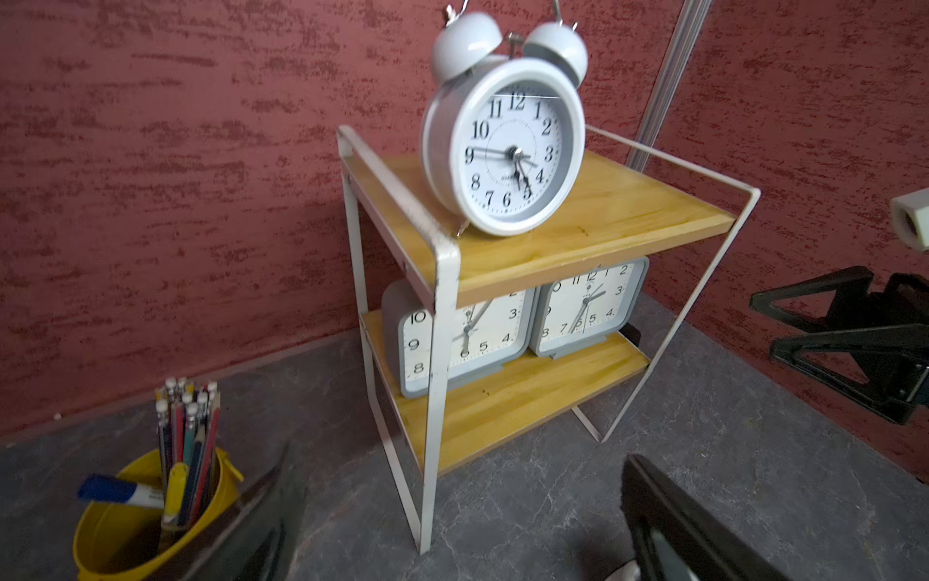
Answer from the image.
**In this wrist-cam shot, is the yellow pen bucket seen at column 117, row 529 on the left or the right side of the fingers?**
Left.

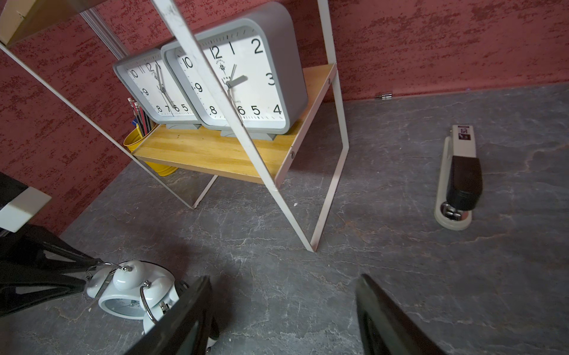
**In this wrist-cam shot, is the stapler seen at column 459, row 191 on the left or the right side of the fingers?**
Right.

